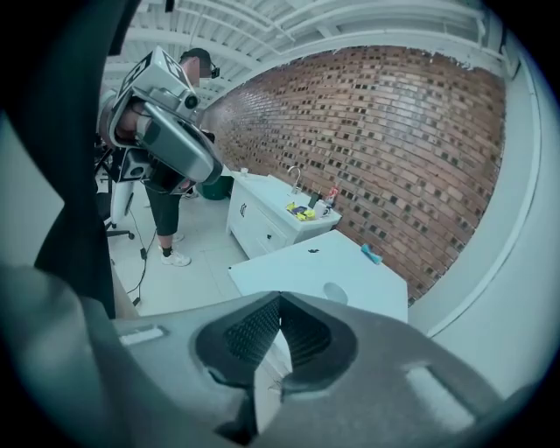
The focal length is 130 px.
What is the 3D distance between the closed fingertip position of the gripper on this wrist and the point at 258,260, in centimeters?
35.5

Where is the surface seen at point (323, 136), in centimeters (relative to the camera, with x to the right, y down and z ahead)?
(37.6, -77.5, 101.2)

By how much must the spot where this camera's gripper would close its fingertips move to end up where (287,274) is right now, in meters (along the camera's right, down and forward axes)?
(0.030, 0.119, 0.326)

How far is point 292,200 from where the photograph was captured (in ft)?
3.549

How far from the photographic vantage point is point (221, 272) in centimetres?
111.9

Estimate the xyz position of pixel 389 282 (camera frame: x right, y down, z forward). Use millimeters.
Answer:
(581, 312, 552)

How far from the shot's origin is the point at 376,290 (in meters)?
0.477

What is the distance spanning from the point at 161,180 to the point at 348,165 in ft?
3.606

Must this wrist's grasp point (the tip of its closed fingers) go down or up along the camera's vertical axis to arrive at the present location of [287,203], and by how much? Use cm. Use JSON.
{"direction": "up", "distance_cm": 20.4}

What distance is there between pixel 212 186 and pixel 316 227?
2074mm

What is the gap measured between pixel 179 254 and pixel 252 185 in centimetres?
92.6

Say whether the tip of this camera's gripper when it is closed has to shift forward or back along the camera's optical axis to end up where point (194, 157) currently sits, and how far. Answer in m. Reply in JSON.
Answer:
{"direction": "back", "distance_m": 0.023}

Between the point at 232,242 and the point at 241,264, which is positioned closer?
the point at 241,264

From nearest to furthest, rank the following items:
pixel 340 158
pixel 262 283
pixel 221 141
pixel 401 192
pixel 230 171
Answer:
pixel 262 283, pixel 401 192, pixel 340 158, pixel 230 171, pixel 221 141

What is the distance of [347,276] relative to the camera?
512 millimetres

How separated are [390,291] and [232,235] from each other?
1598 millimetres

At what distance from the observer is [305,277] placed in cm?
44.2

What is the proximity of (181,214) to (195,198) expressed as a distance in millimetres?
625

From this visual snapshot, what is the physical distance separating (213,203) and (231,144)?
49.04 inches

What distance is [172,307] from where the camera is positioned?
70.3cm

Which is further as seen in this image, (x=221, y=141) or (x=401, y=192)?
(x=221, y=141)

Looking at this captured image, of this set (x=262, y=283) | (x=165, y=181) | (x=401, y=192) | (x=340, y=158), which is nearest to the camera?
(x=165, y=181)

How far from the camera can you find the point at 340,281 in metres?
0.473

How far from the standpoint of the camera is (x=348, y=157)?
0.892 m

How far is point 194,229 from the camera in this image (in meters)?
1.474

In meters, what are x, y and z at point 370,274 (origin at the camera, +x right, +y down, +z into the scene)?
(0.453, 0.255, 0.567)

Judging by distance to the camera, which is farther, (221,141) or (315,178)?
(221,141)
